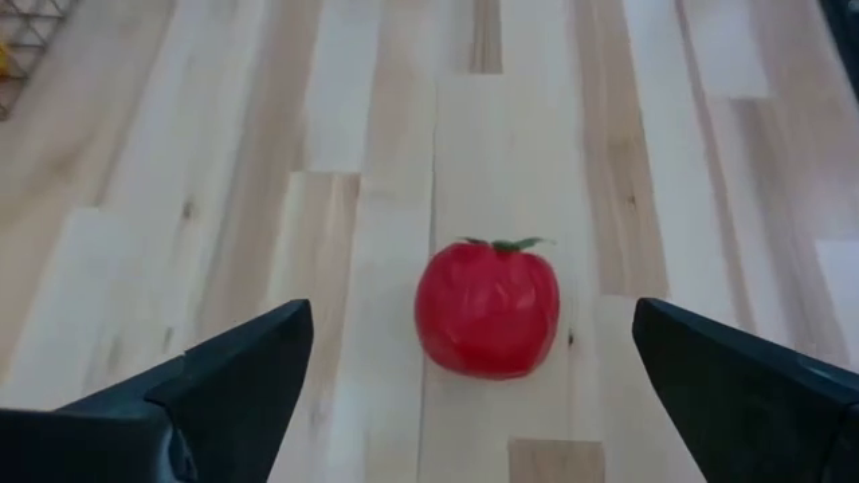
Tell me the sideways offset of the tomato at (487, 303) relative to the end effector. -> 0.011 m to the right
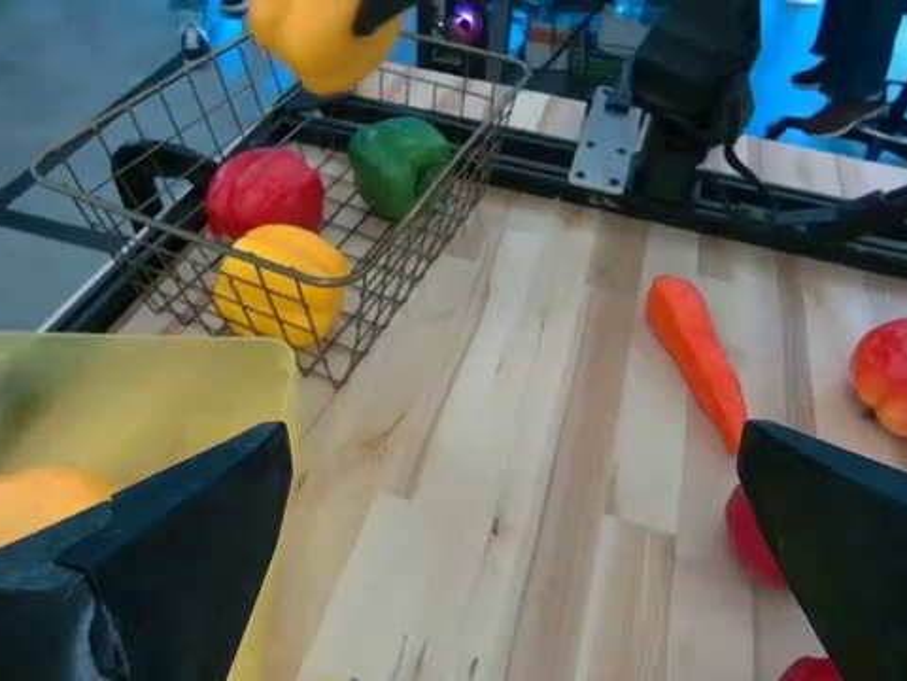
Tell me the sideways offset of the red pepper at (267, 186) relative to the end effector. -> 0.151 m to the left
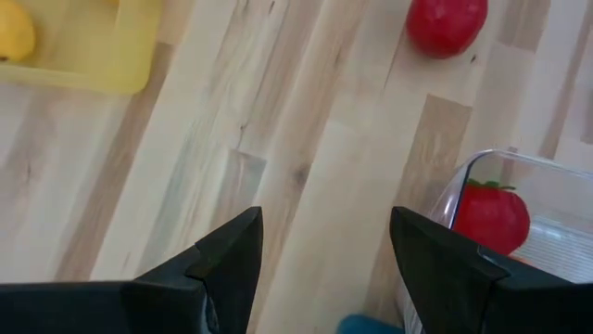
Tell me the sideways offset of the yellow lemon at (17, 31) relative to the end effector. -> 0.290 m to the left
